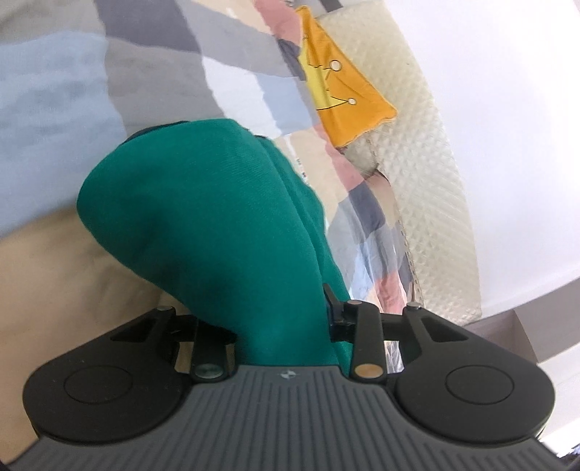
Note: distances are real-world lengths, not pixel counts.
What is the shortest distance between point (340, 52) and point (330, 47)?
0.157 feet

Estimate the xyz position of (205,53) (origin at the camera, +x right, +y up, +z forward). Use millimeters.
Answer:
(-138, 282, 359)

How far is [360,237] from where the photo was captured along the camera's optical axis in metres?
0.864

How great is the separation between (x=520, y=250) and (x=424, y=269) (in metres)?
0.645

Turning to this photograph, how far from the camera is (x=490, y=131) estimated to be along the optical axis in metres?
1.017

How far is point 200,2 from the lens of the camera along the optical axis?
0.381m

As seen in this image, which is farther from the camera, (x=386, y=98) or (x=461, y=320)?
(x=461, y=320)

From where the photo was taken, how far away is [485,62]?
89.9 cm

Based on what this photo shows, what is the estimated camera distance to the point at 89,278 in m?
0.146

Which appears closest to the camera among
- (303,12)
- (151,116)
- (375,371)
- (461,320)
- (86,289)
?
(375,371)

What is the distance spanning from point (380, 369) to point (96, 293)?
178 millimetres

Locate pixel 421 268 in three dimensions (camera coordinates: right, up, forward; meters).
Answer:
(0.657, -0.200, 1.247)

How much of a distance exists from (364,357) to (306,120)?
749mm

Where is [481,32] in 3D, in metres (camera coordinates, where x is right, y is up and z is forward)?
(0.968, 0.992, 0.835)

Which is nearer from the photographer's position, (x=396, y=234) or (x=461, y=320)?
(x=396, y=234)

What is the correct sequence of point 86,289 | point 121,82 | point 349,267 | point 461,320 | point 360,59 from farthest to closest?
point 461,320, point 360,59, point 349,267, point 121,82, point 86,289

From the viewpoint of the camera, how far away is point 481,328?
4.208ft

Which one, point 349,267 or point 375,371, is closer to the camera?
point 375,371

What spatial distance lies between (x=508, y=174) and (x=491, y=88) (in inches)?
17.56

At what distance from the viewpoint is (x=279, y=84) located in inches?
24.96

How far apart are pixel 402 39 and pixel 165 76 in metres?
1.172

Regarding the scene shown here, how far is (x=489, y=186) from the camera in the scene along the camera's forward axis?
3.619 feet

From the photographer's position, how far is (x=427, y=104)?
1023 mm
